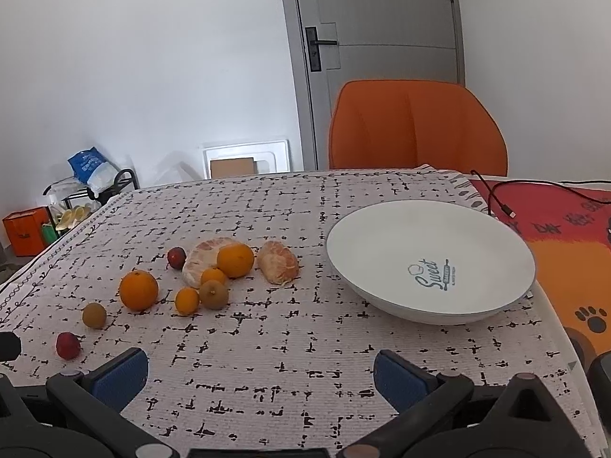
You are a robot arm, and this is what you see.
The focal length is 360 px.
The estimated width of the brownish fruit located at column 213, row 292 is 1.1 inches.
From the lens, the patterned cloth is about 10.1 inches away.
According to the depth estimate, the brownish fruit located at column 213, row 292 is 12.6 inches from the camera.
